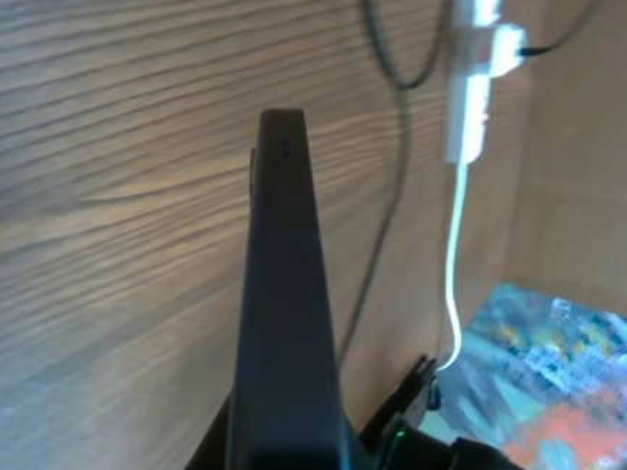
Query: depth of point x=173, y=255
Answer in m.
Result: About 0.262 m.
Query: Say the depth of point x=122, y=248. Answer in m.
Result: Approximately 0.233 m.
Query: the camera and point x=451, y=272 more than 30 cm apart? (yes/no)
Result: Yes
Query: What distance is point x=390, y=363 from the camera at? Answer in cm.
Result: Looks like 58.1 cm.
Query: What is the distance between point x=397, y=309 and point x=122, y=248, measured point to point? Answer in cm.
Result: Somewhere around 38.7 cm.
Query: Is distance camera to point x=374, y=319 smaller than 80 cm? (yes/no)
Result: Yes
